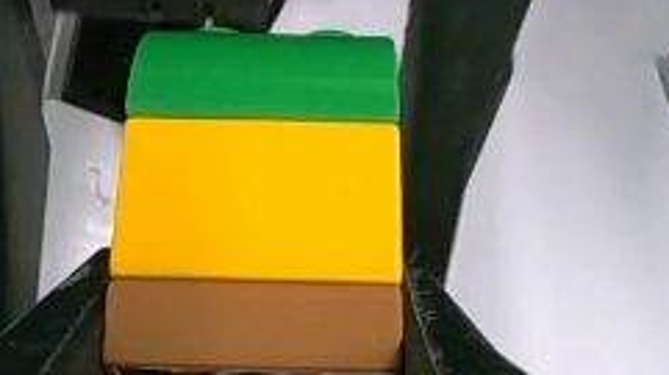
Question: Check the length of the green curved brick at (209, 76). Give it in millimeters.
Answer: 32

Question: What is the longest measurement of the yellow brick at (290, 201)? Give it in millimeters.
Answer: 31

